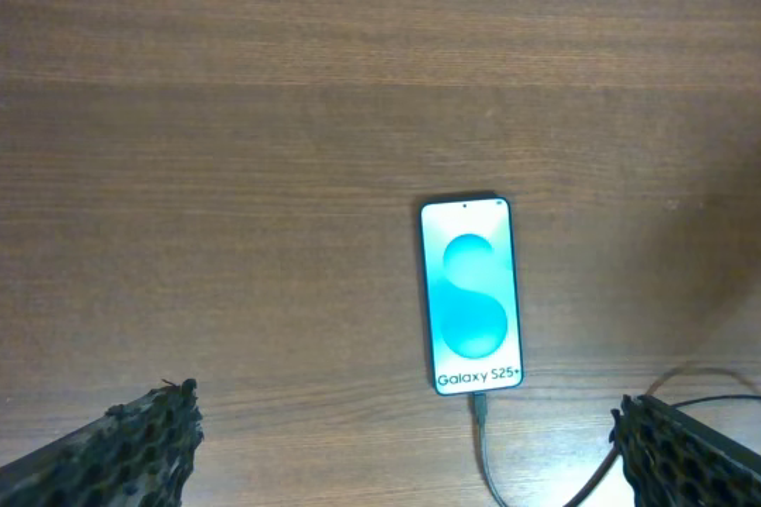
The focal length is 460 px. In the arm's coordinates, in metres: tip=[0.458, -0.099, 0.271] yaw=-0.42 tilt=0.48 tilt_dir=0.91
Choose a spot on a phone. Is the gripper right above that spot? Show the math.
Phone: at (467, 224)
Going straight down, the gripper lands at: (372, 298)
Offset right in the image ≈ 0.075 m
Offset up in the image ≈ 0.062 m
Image right, in the arm's axes = (cos(yaw), sin(yaw)) = (cos(-0.42), sin(-0.42)) = (0.913, -0.408)
Image up, in the arm's axes = (-sin(yaw), cos(yaw)) = (0.408, 0.913)
Move = offset right * image right + offset up * image up = 0.075 * (0.913, -0.408) + 0.062 * (0.408, 0.913) = (0.094, 0.026) m
New position = tip + move = (0.458, -0.099) + (0.094, 0.026) = (0.552, -0.073) m
Length of the move = sqrt(0.094^2 + 0.026^2) = 0.098 m
Lined up (within 0.02 m)? 0.098 >= 0.02, so no
